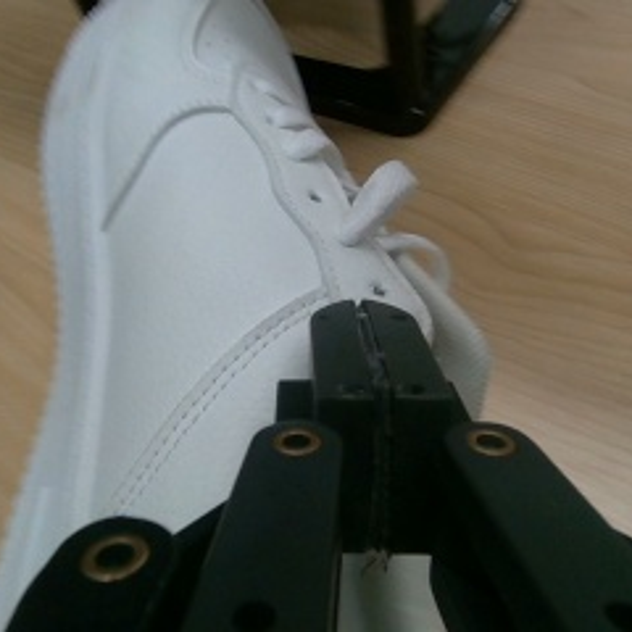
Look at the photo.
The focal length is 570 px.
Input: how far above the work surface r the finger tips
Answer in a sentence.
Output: The tips are 10.3 cm up.
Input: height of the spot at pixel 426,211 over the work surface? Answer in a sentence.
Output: Its height is 0.0 cm.
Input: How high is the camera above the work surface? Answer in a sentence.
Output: The camera is at 20.0 cm.
